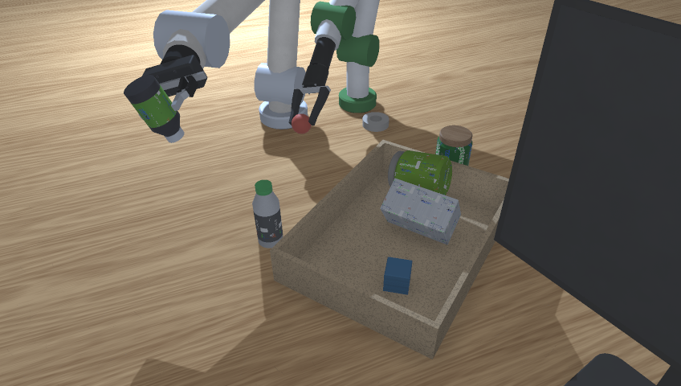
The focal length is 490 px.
- The ball at pixel column 300, row 124 closer than 170cm to the lens? Write 1 for yes and 0 for no.
- 1
- How far does the box at pixel column 421, row 211 lie from the point of view of this shot? Roughly is fine.
- 88cm
- Estimate depth: the jar at pixel column 422, row 170. Roughly is fine.
- 93cm
- For this image, determine the depth of the surface at column 364, row 106. Roughly is fine.
- 131cm
- Could you check if the surface at column 541, row 227 is closer to the camera than 100cm? Write 1 for yes and 0 for no.
- 1
- So how far away from us is the surface at column 375, row 189 in this picture? Roughly is fine.
- 105cm
- Identify whichever of the surface at column 298, row 377 and the surface at column 450, row 220 lies farther from the camera.
- the surface at column 450, row 220
